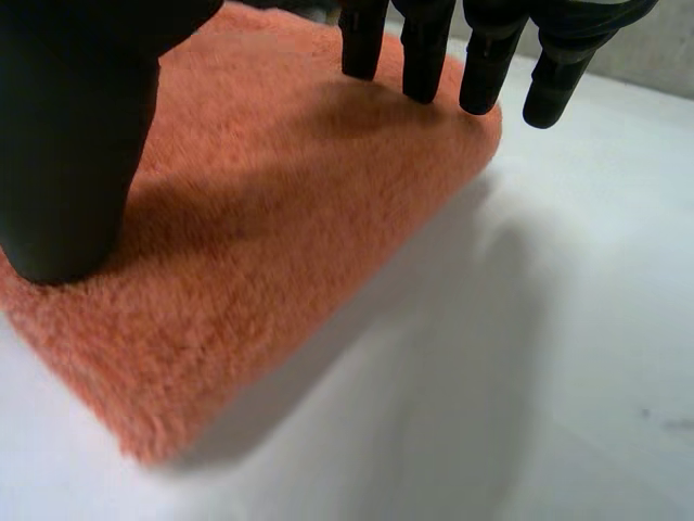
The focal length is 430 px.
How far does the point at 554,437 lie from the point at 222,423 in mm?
89

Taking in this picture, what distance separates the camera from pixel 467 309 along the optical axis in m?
0.152

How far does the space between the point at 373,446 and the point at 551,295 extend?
0.096 metres

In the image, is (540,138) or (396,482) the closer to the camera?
(396,482)

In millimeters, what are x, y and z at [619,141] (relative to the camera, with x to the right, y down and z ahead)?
(207, -86, 317)

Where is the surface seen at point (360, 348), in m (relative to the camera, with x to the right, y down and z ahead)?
(0.005, 0.029, 0.134)

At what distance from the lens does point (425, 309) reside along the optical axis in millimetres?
150

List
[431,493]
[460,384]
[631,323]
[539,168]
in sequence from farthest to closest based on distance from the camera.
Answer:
1. [539,168]
2. [631,323]
3. [460,384]
4. [431,493]

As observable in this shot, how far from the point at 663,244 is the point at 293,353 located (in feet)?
0.605

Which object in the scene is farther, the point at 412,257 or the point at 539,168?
the point at 539,168

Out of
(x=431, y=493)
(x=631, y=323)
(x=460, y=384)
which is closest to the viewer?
(x=431, y=493)

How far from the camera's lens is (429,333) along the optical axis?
5.57 inches

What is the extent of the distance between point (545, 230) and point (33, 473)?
0.206m

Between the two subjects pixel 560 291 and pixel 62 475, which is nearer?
pixel 62 475

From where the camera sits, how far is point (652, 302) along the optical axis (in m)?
0.165

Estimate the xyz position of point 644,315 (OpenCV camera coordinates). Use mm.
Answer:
(113, 22, 159)

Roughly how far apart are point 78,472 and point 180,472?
0.081 ft

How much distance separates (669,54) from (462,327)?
0.537m

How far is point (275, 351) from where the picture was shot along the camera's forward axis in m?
0.119

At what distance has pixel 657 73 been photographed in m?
0.496

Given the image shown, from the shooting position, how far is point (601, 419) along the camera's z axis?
12.1cm

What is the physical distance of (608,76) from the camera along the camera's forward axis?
1.740ft

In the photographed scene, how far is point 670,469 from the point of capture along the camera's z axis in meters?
0.111
